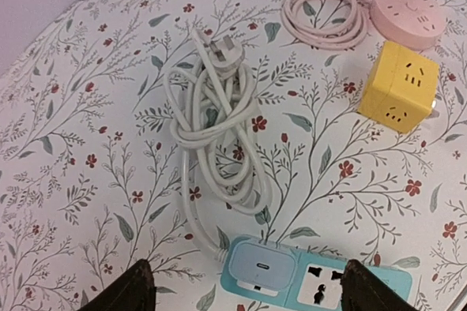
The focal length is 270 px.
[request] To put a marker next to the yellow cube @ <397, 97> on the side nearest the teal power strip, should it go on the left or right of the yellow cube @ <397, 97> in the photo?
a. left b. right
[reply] a
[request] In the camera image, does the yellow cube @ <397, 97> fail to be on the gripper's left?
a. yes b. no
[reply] a
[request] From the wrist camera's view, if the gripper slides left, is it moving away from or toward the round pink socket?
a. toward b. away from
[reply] b
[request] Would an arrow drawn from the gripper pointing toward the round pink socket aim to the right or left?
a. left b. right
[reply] b
